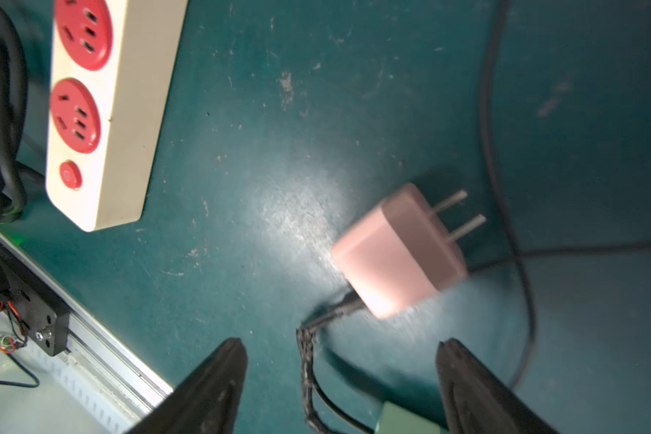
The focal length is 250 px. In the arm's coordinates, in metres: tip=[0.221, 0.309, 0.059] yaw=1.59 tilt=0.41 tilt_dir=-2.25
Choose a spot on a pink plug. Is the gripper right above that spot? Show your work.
Pink plug: at (397, 256)
Spot straight below the gripper: (362, 296)
Gap right in the image ≈ 0.019 m
Gap up in the image ≈ 0.032 m
Image right, in the arm's axes = (cos(yaw), sin(yaw)) = (cos(1.59), sin(1.59)) = (-0.019, 1.000)
Image up, in the arm's axes = (-sin(yaw), cos(yaw)) = (-1.000, -0.019)
Move = gap right × image right + gap up × image up = 0.019 × (-0.019, 1.000) + 0.032 × (-1.000, -0.019) = (-0.032, 0.018) m
New position = tip + move = (0.221, 0.309) + (-0.032, 0.018) = (0.189, 0.327) m
Distance to move = √((-0.032)² + 0.018²) = 0.037 m
Lined up (within 0.02 m)? 0.037 ≥ 0.02, so no
